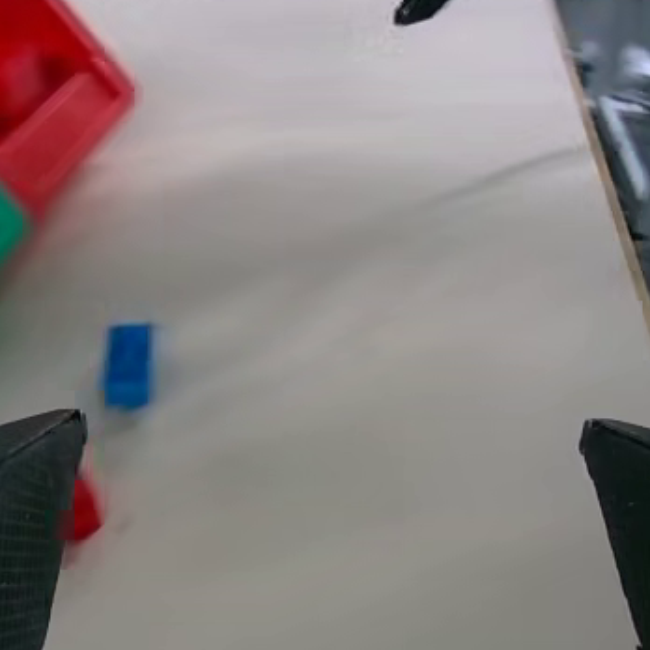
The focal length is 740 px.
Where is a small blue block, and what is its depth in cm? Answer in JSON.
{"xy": [127, 376], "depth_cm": 23.8}
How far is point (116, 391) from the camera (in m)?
0.24
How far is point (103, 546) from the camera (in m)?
0.20
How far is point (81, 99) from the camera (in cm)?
32.0
